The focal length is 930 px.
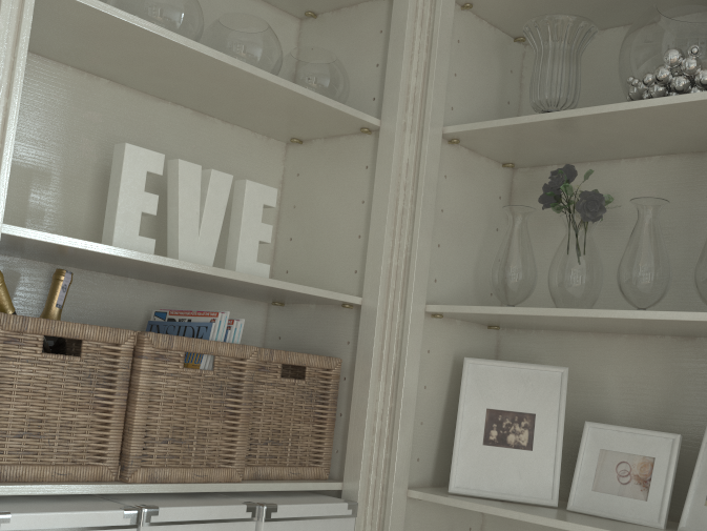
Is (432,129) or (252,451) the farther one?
(432,129)

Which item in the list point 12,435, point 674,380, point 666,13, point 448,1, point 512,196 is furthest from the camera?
point 512,196

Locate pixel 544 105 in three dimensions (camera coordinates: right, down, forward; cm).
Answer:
(43, -36, 210)

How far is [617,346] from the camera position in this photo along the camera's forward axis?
6.94 feet

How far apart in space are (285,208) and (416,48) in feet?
1.67

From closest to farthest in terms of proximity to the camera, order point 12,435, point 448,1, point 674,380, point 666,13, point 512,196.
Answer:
point 12,435 < point 666,13 < point 674,380 < point 448,1 < point 512,196

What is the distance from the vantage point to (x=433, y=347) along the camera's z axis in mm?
2136

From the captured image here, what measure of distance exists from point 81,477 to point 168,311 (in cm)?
44

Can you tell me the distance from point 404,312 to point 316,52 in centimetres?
61

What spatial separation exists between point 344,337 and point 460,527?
0.54 m

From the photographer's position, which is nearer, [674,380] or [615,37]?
[674,380]

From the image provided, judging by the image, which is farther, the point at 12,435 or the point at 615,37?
the point at 615,37

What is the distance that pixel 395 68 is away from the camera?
6.96 ft

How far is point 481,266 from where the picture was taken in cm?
228

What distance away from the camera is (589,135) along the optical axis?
6.63ft

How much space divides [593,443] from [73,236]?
3.84ft

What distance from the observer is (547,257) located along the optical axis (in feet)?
7.47

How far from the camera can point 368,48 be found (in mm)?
2224

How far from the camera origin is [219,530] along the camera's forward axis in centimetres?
169

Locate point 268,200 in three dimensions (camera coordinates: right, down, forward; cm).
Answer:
(-18, -14, 199)

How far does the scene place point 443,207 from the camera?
217 centimetres

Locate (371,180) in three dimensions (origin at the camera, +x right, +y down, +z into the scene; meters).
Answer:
(0.04, -0.20, 2.15)

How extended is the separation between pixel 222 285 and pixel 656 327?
892 mm
